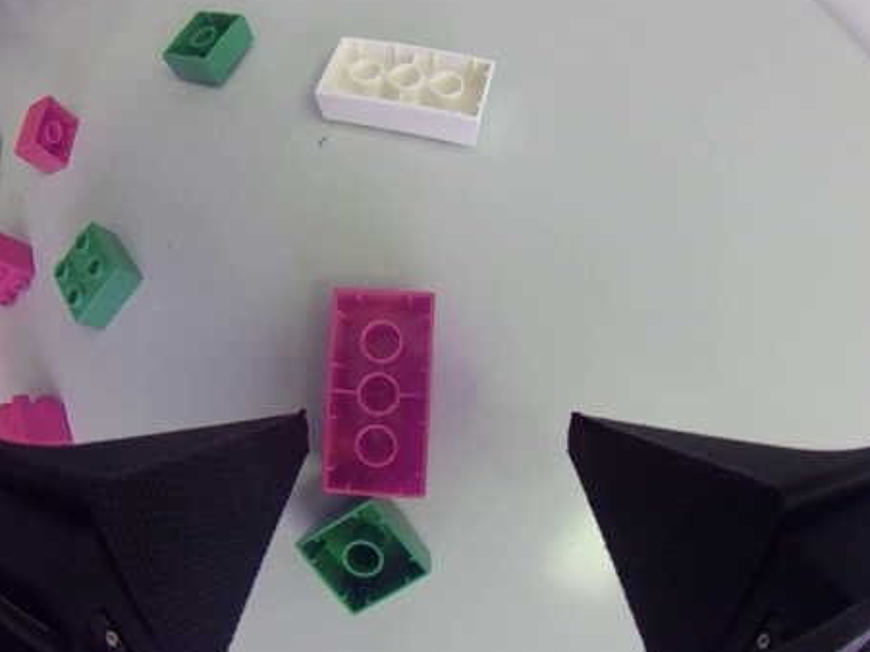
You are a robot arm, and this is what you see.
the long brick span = 6cm
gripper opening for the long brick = 3cm
